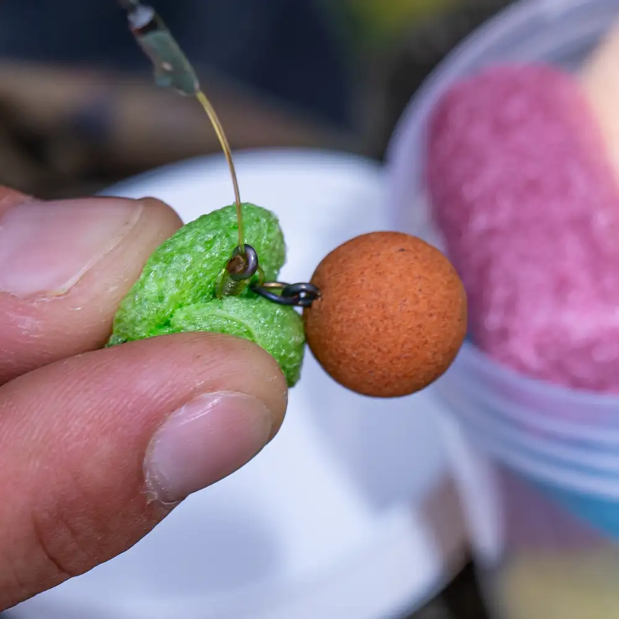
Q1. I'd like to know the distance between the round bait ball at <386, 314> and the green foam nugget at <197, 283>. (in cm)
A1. 2 cm

